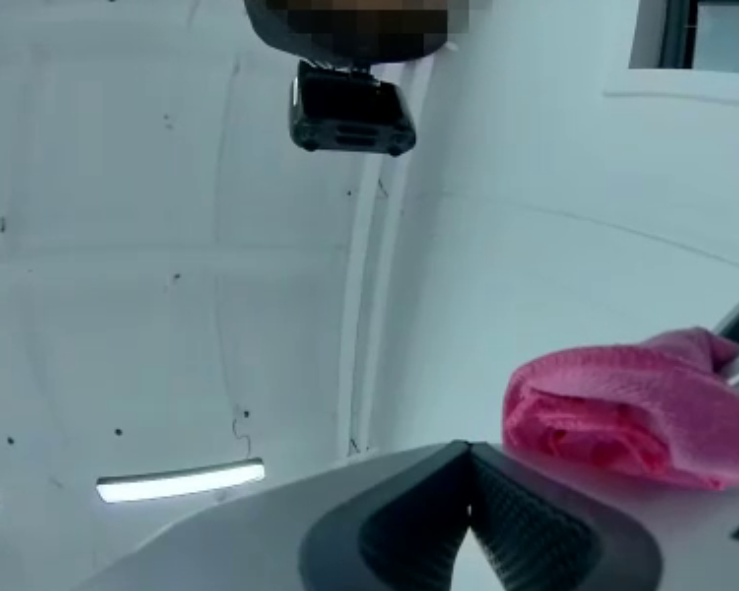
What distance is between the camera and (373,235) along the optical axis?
1768mm

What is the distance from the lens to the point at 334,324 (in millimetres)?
2514

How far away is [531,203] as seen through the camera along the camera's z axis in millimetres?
1126

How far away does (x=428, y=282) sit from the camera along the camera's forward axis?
1.88m

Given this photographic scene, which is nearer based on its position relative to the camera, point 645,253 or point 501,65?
point 645,253

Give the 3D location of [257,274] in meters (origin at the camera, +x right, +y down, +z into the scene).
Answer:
(-0.794, -0.145, 2.149)

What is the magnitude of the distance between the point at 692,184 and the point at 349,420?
7.664 ft

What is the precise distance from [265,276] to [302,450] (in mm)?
1658

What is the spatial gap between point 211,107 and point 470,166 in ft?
5.38

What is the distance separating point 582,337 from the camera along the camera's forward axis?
93.4 centimetres

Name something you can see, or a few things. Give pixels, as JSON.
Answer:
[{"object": "ceiling", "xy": [62, 194]}]

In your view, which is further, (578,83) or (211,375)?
(211,375)

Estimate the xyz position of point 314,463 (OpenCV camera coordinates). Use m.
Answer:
(-0.608, 1.634, 2.779)

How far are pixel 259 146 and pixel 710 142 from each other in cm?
230.3

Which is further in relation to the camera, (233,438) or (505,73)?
(233,438)

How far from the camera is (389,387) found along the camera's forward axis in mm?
2475

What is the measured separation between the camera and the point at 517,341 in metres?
1.24

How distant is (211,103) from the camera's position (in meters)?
1.70
